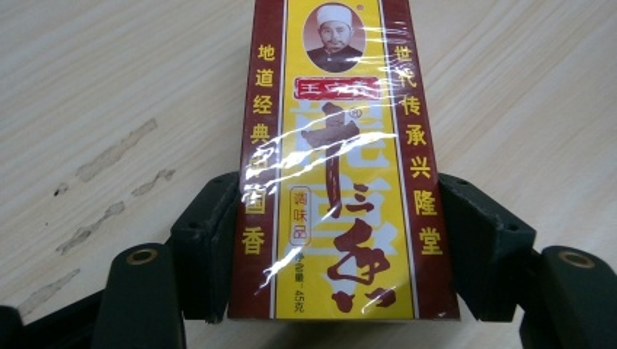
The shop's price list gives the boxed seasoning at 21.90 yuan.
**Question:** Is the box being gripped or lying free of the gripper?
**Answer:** Gripped between the fingers

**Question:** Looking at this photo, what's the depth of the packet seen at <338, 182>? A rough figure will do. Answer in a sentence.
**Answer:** It's roughly 8 centimeters from the lens.

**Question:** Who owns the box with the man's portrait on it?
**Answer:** Can't tell from the photo

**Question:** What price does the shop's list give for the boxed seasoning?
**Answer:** The list gives a price of 21.90 yuan.

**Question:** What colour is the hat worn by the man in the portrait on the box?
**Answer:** White

